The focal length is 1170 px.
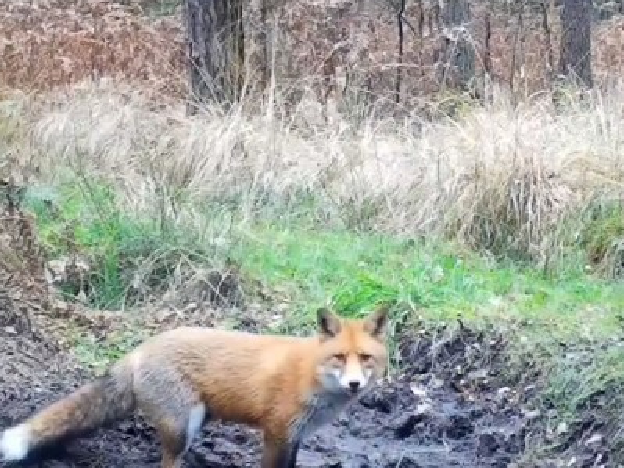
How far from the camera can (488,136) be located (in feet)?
29.8

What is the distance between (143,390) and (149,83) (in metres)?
7.60

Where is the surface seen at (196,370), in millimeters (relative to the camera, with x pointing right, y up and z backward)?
(-515, -606, -5273)

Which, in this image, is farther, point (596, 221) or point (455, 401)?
point (596, 221)

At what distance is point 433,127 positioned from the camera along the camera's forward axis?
399 inches

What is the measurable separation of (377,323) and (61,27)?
32.0ft

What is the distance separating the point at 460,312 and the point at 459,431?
41.6 inches

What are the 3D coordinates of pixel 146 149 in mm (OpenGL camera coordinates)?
(-1356, 692, -9628)

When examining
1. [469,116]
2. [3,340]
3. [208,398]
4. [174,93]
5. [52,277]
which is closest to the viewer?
[208,398]

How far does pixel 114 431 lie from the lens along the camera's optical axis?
230 inches

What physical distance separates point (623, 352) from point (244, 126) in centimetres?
478

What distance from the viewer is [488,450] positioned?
236 inches

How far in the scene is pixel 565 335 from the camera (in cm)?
657

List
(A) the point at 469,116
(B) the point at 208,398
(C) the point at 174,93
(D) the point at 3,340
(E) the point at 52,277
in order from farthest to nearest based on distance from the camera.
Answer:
(C) the point at 174,93, (A) the point at 469,116, (E) the point at 52,277, (D) the point at 3,340, (B) the point at 208,398

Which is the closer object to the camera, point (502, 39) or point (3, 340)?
point (3, 340)

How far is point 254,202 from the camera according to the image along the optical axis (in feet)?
30.6

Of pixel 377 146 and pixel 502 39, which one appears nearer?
pixel 377 146

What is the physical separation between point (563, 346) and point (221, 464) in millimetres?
2004

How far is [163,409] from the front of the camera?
5204 millimetres

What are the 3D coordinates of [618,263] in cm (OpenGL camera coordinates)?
(213, -21, -810)

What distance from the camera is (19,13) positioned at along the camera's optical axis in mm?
15047

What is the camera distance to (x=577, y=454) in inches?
226

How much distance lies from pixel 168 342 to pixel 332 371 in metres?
0.81
